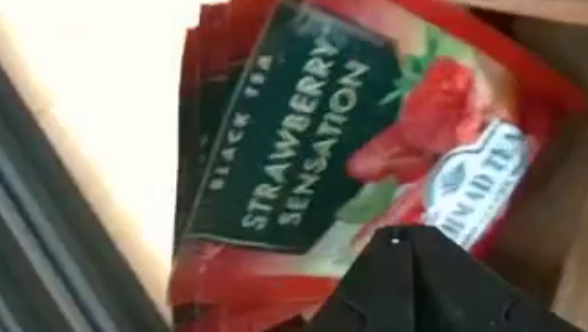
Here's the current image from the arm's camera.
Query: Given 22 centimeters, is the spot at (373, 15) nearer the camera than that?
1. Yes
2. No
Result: 1
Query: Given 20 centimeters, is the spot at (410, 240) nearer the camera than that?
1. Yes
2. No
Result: 1
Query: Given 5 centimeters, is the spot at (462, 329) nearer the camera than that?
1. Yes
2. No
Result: 2
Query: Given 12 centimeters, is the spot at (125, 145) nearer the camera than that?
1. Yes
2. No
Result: 2
